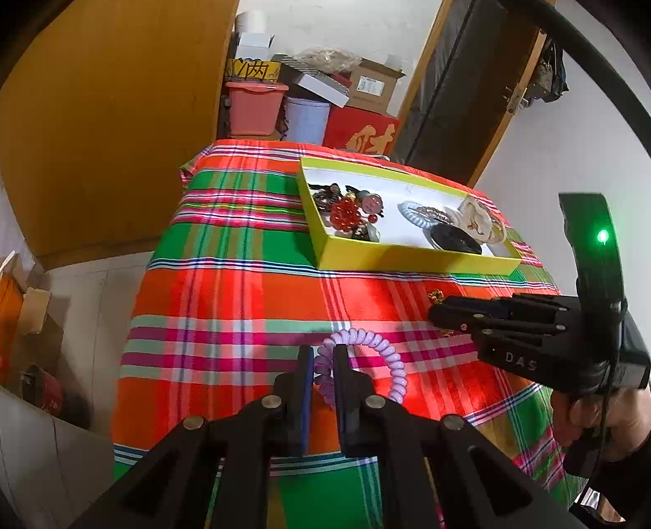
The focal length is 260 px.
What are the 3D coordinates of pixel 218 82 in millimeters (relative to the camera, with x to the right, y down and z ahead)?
(-260, -458, 471)

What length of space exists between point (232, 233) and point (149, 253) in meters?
0.781

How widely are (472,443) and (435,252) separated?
0.591 feet

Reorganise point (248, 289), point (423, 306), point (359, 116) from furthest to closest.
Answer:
point (359, 116), point (423, 306), point (248, 289)

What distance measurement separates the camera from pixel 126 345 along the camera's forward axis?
0.385 feet

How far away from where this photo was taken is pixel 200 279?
0.540ft

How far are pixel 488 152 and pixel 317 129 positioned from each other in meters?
0.834

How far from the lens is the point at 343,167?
0.978 feet

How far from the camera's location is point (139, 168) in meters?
0.529

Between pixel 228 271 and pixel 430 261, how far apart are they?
17.2 cm

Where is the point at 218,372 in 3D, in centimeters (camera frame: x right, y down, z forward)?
(-6.1, 5.9, 12.5)

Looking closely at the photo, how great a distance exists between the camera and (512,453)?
11.6 centimetres

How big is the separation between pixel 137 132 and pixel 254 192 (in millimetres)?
523

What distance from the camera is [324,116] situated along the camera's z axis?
2.999ft

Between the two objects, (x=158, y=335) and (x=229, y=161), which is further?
(x=229, y=161)

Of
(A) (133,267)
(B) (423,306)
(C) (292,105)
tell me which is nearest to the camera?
(B) (423,306)

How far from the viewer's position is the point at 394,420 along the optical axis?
0.061 metres

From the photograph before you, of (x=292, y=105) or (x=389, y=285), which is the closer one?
(x=389, y=285)

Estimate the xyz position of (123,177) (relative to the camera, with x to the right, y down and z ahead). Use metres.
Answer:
(-0.563, -0.260, 0.519)

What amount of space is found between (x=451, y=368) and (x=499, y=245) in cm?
23.4

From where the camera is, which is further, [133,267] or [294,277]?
[133,267]

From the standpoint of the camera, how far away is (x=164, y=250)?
0.174 metres

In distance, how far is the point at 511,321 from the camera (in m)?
0.128
